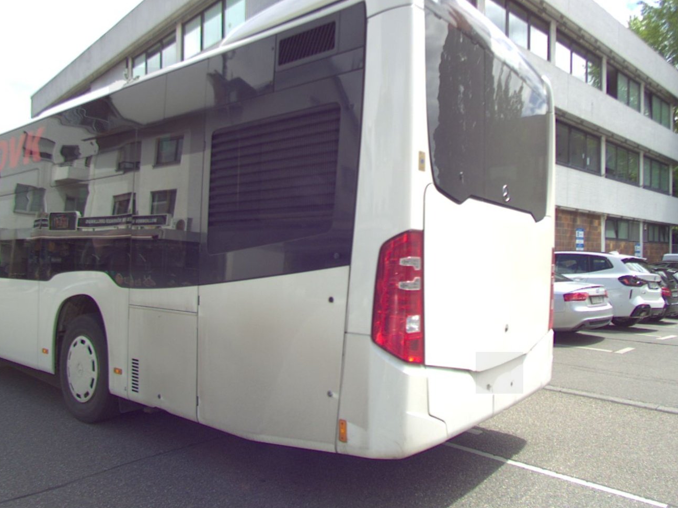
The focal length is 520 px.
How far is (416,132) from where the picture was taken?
2.63 meters

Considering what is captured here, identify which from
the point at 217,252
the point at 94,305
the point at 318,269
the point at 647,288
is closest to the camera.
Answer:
the point at 318,269

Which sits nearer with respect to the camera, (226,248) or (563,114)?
(563,114)

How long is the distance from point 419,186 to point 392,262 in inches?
15.8

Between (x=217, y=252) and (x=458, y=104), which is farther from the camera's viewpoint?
(x=217, y=252)

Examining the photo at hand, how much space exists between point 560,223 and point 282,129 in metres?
1.68

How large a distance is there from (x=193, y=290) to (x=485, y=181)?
2.17m

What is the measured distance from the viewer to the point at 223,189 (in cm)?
598

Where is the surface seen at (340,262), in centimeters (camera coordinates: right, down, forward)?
(1, 5, 273)

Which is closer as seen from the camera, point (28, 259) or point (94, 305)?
point (94, 305)

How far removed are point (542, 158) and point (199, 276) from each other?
7.60ft

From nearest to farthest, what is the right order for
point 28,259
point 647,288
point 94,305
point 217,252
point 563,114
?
point 563,114
point 217,252
point 94,305
point 28,259
point 647,288

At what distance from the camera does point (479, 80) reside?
2.29 metres

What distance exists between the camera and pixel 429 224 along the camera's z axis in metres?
2.47

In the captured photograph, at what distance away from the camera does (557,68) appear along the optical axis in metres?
2.15

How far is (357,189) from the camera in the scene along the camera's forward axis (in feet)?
9.36

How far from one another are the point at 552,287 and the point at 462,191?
0.57 meters

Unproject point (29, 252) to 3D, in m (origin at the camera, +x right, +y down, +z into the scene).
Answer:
(-3.45, -0.01, 5.85)

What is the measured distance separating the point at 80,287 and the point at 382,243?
125 inches

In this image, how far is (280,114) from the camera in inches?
122

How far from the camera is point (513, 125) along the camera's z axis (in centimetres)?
224

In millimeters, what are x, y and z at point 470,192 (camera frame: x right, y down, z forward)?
(590, -266, 2318)

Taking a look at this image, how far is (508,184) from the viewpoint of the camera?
225 centimetres
